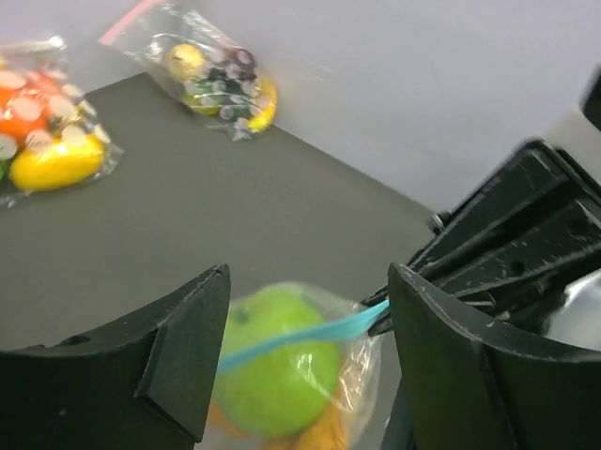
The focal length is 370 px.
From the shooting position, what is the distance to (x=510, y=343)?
2.74 inches

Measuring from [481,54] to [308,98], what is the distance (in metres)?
0.333

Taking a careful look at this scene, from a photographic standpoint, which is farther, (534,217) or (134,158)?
(134,158)

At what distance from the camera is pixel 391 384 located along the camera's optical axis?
45.7 cm

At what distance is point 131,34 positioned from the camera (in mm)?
610

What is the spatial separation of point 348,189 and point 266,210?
18.3 centimetres

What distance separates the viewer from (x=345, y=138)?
78.0 cm

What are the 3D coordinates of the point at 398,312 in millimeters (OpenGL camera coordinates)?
(34, -31, -132)

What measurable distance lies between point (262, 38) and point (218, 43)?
9.8 centimetres

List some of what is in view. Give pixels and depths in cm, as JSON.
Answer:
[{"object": "green fruit", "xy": [282, 375], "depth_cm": 18.5}]

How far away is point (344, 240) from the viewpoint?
1.985ft

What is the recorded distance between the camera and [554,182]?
0.172m

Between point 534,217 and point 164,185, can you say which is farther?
point 164,185

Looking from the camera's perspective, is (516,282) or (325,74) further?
(325,74)

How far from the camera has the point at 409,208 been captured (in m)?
0.715

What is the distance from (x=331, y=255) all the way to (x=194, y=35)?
51.4 cm

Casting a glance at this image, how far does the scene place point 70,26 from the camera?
0.590m

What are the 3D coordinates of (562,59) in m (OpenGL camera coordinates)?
(0.384, 0.248, -0.541)
